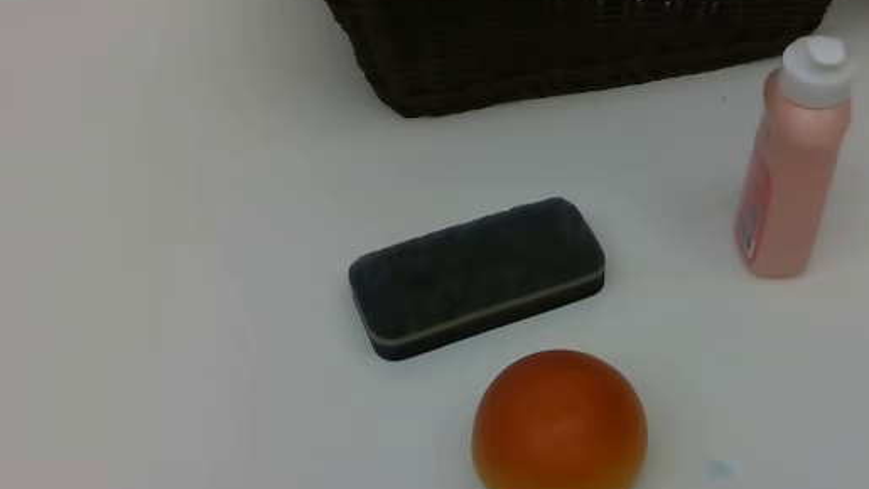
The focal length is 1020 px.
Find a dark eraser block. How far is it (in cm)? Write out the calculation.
Location: (476, 275)
Edge pixels: (360, 315), (594, 236)
Apparent size = sqrt((594 - 360)^2 + (315 - 236)^2) = 247 px
Physical size: about 11.3 cm
Depth = focal length * physical size / apparent size = 1020 * 11.3 / 247 = 46.7 cm
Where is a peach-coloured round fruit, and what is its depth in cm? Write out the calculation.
Location: (561, 435)
Edge pixels: (473, 427), (647, 449)
Apparent size = sqrt((647 - 473)^2 + (449 - 427)^2) = 175 px
Physical size: about 6.8 cm
Depth = focal length * physical size / apparent size = 1020 * 6.8 / 175 = 39.6 cm
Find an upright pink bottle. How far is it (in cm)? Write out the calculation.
Location: (793, 157)
Edge pixels: (752, 147), (835, 164)
Apparent size = sqrt((835 - 752)^2 + (164 - 147)^2) = 85 px
Physical size: about 3.6 cm
Depth = focal length * physical size / apparent size = 1020 * 3.6 / 85 = 43.2 cm
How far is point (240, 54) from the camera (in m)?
0.573
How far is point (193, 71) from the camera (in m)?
0.563
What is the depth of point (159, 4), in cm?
59.8
